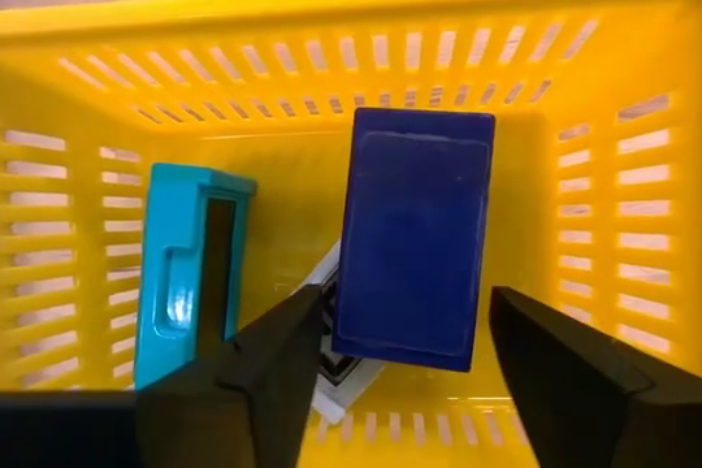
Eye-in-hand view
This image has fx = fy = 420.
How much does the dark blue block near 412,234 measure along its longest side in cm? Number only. 5.7
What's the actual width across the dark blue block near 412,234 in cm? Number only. 3.1
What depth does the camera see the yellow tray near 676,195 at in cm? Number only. 8.2
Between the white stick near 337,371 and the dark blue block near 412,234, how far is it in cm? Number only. 5.0
